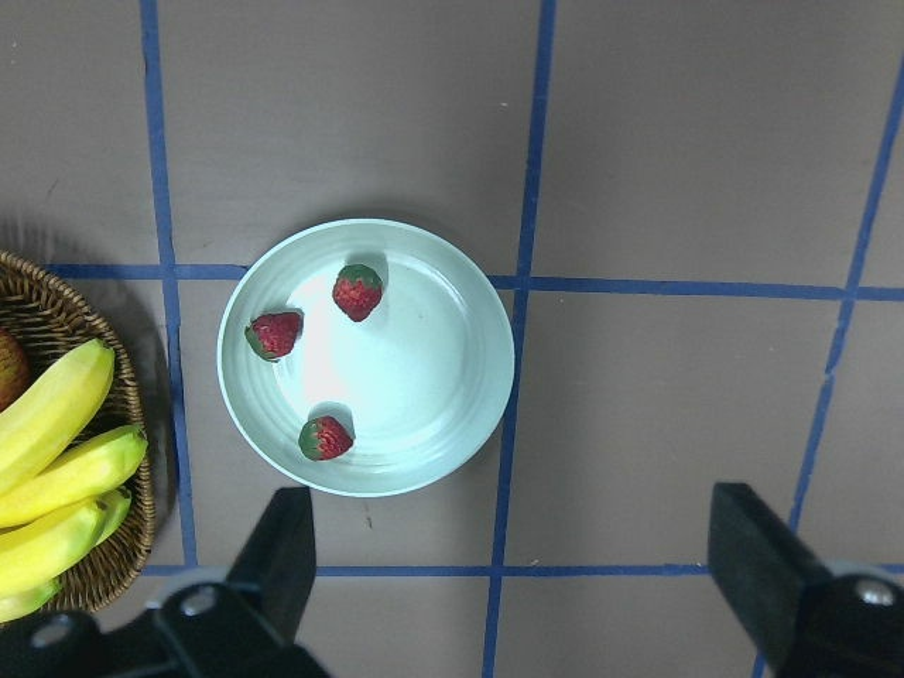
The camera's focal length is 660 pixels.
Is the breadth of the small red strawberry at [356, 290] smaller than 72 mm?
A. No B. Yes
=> B.
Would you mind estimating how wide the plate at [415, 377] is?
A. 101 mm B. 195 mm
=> B.
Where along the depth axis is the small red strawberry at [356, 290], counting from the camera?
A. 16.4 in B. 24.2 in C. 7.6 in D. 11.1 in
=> A.
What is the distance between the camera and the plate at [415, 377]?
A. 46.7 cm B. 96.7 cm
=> A.
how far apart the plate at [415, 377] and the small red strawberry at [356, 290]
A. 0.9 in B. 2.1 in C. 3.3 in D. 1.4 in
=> C.
